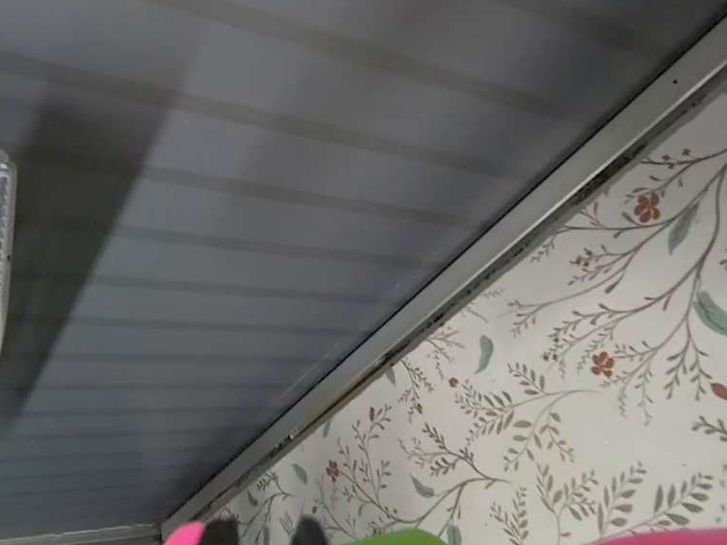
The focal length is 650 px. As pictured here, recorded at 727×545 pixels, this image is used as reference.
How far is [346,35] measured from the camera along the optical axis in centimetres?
31.9

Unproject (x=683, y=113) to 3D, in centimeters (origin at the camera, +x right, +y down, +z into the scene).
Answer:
(18.0, -8.9, 39.8)

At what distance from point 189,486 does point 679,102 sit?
76.7 cm

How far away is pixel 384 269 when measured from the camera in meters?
0.540

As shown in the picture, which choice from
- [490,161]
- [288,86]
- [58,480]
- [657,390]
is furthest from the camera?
[58,480]

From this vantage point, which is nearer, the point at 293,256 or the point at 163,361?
the point at 293,256

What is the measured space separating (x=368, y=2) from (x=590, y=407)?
27.2cm

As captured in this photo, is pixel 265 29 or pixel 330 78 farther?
pixel 330 78

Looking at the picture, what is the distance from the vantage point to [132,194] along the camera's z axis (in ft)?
1.211

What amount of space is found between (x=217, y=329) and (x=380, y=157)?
220 mm

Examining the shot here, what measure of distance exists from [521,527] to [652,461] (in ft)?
0.349

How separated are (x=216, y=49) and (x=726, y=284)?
0.951 ft

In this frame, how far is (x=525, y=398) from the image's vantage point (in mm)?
476

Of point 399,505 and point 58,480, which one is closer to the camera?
point 399,505

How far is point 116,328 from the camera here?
498mm

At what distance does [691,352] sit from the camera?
1.283 feet

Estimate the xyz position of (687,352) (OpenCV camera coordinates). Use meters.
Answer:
(0.171, 0.037, 0.393)

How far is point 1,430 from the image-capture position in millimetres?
590

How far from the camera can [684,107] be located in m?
0.400

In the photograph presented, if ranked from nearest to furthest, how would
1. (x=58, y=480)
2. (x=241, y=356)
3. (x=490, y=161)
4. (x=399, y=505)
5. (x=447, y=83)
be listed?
(x=447, y=83), (x=490, y=161), (x=399, y=505), (x=241, y=356), (x=58, y=480)

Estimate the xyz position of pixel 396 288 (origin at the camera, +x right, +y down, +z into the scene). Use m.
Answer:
(0.022, 0.010, 0.578)

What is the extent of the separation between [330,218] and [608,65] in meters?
0.195

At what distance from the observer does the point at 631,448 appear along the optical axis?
41.7cm
